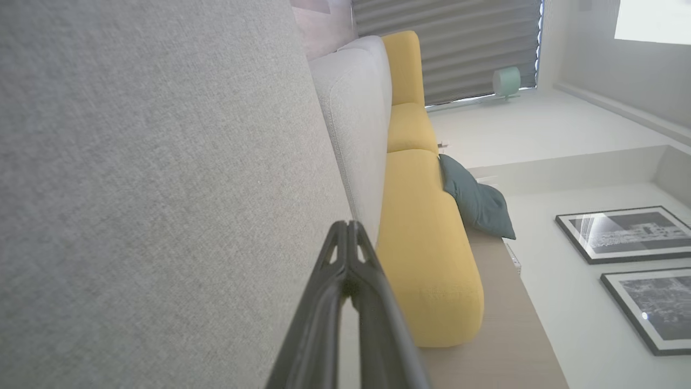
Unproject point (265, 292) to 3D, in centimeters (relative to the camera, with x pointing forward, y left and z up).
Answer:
(20.3, 6.2, -6.6)

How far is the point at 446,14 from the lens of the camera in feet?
9.775

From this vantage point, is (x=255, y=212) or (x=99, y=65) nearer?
(x=99, y=65)

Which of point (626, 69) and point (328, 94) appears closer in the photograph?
point (328, 94)

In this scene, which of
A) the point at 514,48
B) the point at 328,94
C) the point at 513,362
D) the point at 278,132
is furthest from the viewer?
the point at 514,48

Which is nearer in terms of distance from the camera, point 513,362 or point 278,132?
point 278,132

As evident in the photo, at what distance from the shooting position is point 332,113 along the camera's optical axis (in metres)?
0.589

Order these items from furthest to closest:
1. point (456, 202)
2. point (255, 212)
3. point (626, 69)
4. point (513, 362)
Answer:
point (626, 69)
point (456, 202)
point (513, 362)
point (255, 212)

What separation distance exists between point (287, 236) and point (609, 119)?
10.118 ft

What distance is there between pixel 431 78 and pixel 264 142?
12.216ft

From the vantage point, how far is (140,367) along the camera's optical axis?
117mm

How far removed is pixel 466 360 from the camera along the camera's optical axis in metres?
0.871

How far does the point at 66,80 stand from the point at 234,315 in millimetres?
148

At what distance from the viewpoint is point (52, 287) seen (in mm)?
91

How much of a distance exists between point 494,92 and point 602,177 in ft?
5.426

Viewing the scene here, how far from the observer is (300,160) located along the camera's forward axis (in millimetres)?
284

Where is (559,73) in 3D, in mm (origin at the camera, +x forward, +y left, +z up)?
(3053, -2568, 1609)

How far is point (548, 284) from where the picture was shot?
130.5cm

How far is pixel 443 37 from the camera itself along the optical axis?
10.176ft

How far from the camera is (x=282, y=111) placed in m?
0.258

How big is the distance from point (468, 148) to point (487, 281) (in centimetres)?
145.1

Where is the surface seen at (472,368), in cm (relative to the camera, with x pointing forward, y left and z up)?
(84.7, -41.5, -53.0)

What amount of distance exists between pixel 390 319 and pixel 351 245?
30 millimetres
